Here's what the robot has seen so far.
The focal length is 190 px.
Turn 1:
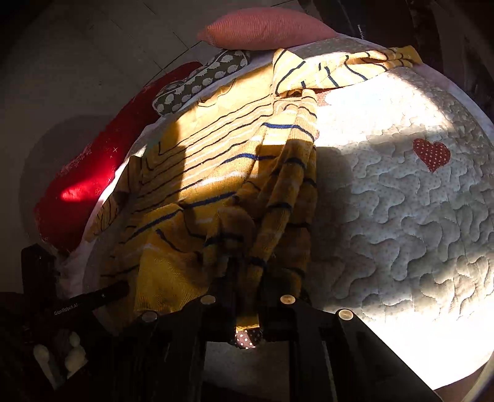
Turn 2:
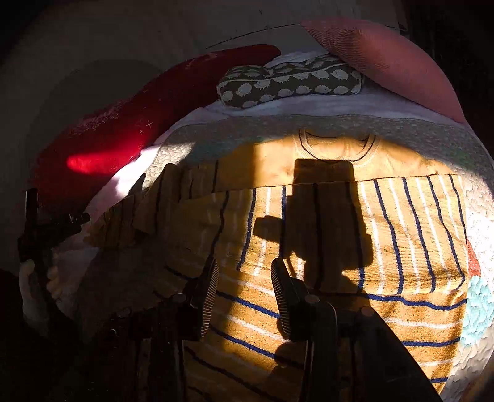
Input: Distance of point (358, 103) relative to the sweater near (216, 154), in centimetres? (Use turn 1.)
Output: It comes to 21.3cm.
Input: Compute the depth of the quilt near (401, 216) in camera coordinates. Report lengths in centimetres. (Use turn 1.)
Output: Roughly 10.6cm from the viewpoint.
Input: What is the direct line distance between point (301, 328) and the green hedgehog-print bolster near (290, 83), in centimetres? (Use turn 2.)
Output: The distance is about 49.4cm.
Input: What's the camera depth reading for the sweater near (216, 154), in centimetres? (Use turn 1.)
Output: Looks like 26.8cm.
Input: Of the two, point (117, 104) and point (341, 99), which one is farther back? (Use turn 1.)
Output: Point (117, 104) lies farther out.
